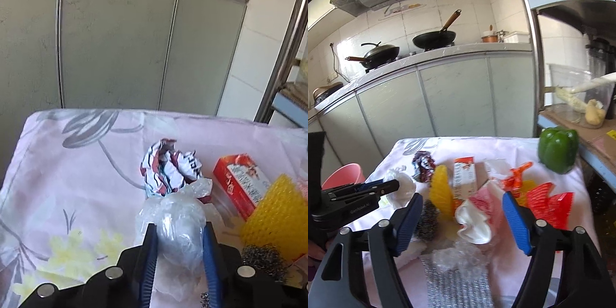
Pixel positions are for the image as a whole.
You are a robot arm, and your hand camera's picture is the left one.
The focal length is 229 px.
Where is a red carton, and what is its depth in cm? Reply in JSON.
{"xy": [238, 181], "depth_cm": 22.7}
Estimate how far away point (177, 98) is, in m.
0.95
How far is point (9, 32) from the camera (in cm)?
38.9
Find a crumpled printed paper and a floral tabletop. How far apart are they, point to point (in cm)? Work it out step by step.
Crumpled printed paper: at (170, 168), depth ~ 19.0 cm
Floral tabletop: at (53, 181), depth ~ 20.9 cm
Gap in the image plane ~ 12.2 cm
Depth gap = 20.9 - 19.0 = 1.9 cm
Straight-line distance = sqrt(gap in the image plane**2 + depth gap**2) = sqrt(12.2**2 + 1.9**2) = 12.3 cm
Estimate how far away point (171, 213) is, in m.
0.12
